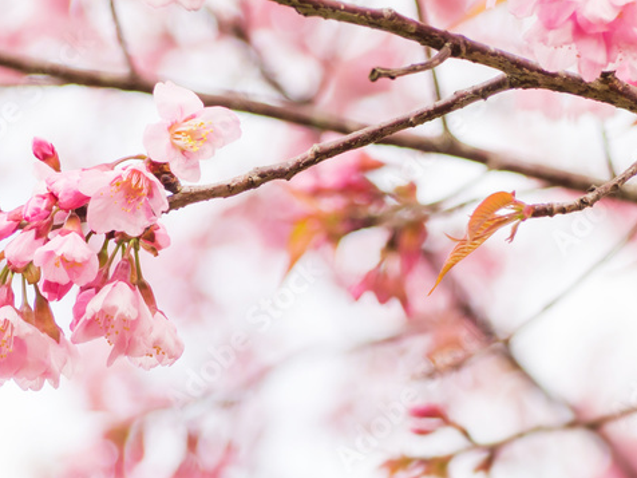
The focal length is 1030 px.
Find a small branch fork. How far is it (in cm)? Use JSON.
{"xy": [339, 145], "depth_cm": 19.7}
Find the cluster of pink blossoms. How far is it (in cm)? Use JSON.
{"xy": [34, 244], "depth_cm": 20.9}
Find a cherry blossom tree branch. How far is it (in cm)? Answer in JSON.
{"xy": [419, 34], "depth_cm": 20.7}
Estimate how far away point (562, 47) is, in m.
0.232
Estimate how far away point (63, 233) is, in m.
0.209
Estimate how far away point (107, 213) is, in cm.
20.4
